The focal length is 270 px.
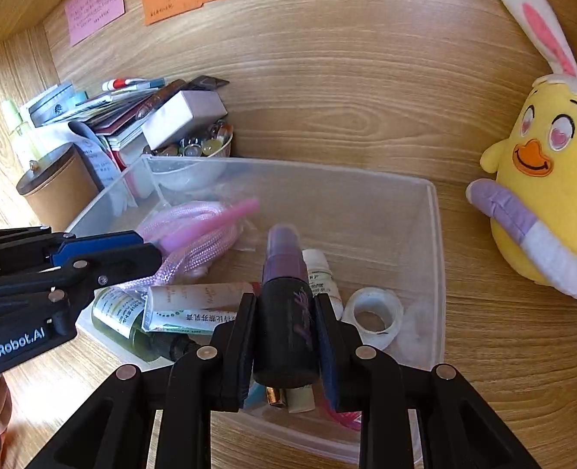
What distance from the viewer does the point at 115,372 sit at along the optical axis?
0.198 ft

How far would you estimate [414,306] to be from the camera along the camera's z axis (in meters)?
0.137

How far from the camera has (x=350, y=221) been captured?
0.207 metres

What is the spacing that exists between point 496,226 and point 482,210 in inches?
0.93

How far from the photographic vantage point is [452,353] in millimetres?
146

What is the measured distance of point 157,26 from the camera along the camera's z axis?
0.224 metres

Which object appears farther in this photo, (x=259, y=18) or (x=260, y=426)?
(x=259, y=18)

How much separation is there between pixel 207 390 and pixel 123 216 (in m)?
0.212

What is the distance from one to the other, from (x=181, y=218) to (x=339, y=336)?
0.185m

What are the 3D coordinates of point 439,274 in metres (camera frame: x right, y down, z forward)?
(0.071, 0.018, 0.109)

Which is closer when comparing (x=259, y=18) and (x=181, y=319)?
(x=181, y=319)

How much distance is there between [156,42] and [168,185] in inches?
7.72

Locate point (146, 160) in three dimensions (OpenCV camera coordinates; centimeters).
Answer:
(-13.9, -7.4, 22.9)

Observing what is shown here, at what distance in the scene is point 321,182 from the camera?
0.187 metres

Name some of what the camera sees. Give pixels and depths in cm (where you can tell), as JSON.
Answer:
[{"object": "pen", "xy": [218, 220]}, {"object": "yellow chick plush", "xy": [564, 192]}, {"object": "brown lidded cup", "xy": [58, 188], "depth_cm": 20.1}, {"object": "dark purple spray bottle", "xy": [285, 296], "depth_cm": 10.7}, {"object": "pink cord", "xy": [192, 227]}, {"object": "clear plastic bin", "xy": [434, 227]}]

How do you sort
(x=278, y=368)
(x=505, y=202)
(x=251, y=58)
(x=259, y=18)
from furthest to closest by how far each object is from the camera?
(x=251, y=58) > (x=259, y=18) > (x=505, y=202) > (x=278, y=368)

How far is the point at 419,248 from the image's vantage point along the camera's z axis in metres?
0.156

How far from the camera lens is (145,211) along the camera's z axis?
0.246 meters
